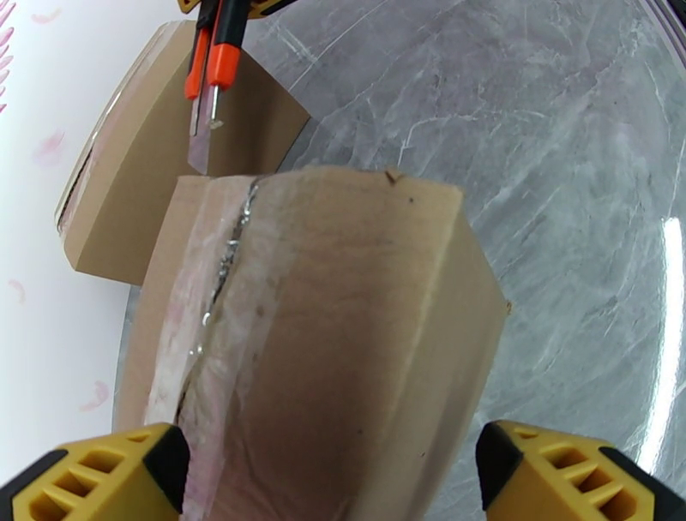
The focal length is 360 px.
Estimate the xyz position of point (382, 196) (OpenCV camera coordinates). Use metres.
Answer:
(0.012, -0.019, 0.096)

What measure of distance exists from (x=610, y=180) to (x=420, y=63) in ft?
0.696

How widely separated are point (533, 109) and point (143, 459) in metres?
0.318

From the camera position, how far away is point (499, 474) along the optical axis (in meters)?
0.075

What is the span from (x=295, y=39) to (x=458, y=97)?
286mm

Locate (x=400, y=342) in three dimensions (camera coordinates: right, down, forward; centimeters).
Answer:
(1.6, 1.8, 8.7)

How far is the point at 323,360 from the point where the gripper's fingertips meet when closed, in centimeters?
2.5

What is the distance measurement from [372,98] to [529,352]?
10.53 inches

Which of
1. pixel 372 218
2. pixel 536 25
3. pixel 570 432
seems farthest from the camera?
pixel 536 25

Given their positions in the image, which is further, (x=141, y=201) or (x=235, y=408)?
(x=141, y=201)

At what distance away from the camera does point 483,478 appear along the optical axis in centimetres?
8.4

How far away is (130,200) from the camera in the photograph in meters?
0.254

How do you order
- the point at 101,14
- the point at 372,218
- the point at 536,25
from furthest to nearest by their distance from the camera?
the point at 101,14 > the point at 536,25 > the point at 372,218

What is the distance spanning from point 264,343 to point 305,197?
0.045m

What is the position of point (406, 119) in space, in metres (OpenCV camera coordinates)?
(0.062, -0.132, 0.299)

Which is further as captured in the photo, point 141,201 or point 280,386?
point 141,201

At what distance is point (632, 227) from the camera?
0.179 meters

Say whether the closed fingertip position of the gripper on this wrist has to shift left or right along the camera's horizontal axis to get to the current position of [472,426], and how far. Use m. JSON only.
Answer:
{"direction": "right", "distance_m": 0.088}

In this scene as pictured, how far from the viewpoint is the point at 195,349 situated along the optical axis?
0.118 metres

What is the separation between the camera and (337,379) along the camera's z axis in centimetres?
9.2

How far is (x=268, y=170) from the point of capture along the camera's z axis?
0.357 m

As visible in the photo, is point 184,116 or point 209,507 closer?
point 209,507

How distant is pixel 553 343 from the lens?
0.196m

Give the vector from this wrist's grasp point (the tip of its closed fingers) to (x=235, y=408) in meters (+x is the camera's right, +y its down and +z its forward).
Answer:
(-0.034, -0.005, 0.013)

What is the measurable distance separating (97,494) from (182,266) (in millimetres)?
101

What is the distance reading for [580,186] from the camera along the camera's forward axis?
8.10 inches

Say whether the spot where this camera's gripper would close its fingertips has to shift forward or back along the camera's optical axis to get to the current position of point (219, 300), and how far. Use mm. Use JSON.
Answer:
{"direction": "forward", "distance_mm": 27}
